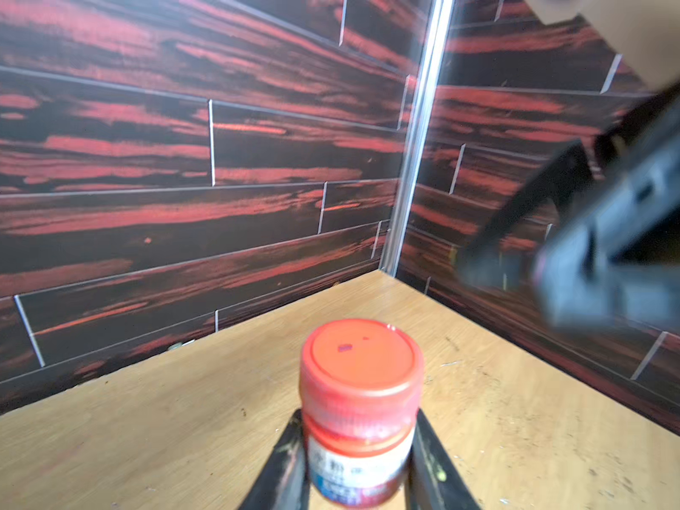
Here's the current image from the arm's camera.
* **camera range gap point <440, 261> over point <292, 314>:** 13.6 cm
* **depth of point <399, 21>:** 56.8 cm
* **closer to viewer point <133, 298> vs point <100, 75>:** point <100, 75>
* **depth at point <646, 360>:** 48.9 cm
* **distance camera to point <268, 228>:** 54.3 cm
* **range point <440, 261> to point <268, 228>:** 45.8 cm
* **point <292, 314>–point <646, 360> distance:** 67.1 cm
